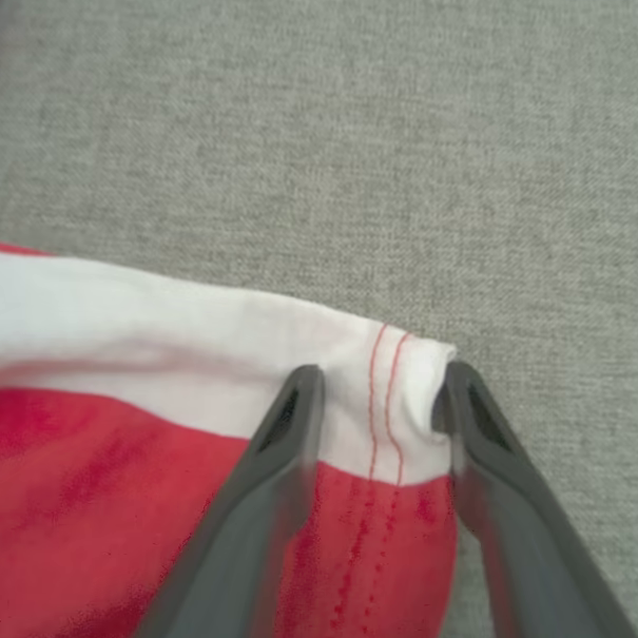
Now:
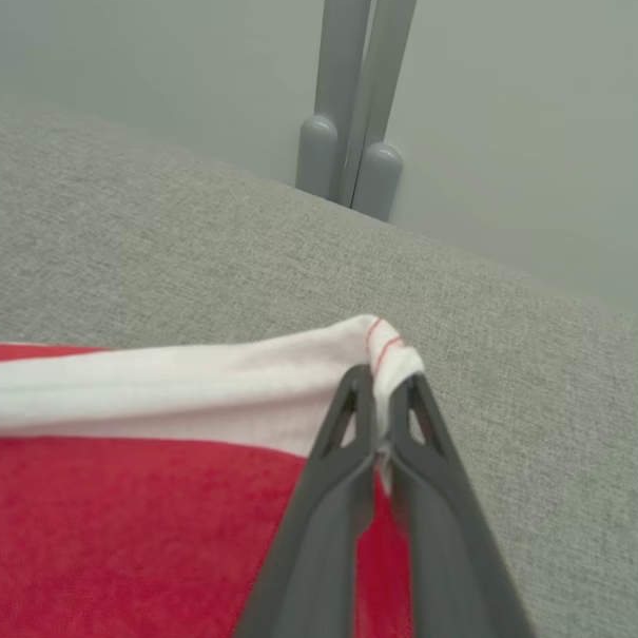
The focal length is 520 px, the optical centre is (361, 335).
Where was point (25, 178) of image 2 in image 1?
out of view
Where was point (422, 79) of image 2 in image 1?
out of view
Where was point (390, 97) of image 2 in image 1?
out of view
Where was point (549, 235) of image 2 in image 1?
out of view
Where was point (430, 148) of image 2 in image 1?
out of view
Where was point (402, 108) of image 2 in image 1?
out of view
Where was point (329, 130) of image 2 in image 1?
out of view
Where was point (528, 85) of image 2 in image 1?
out of view
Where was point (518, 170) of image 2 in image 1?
out of view
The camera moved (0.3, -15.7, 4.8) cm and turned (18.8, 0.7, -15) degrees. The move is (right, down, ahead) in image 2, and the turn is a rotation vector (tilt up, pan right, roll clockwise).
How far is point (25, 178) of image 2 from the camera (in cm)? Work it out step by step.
Same point in image 1: out of view, so can't triangulate
Depth by eye ≈ 21.4 cm
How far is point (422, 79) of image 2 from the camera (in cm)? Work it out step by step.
Same point in image 1: out of view, so can't triangulate
Depth by eye ≈ 44.7 cm
